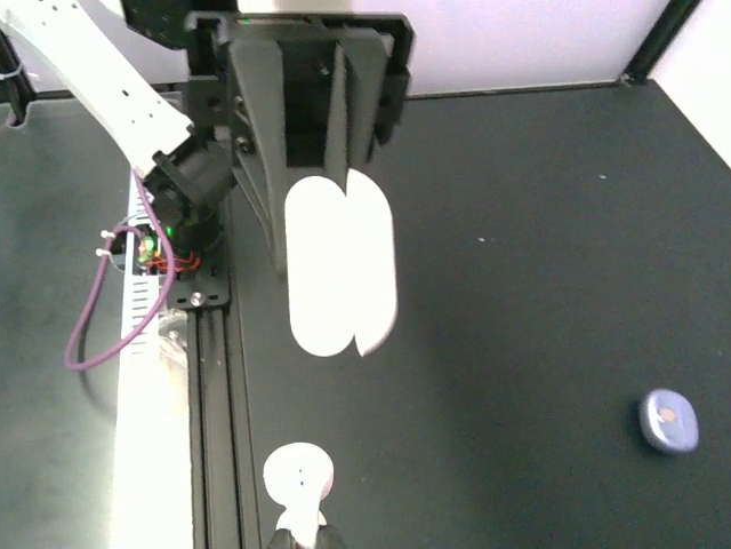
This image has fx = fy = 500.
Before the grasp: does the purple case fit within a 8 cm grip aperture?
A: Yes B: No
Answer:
A
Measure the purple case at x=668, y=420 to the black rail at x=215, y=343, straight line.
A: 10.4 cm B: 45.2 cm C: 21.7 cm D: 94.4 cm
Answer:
B
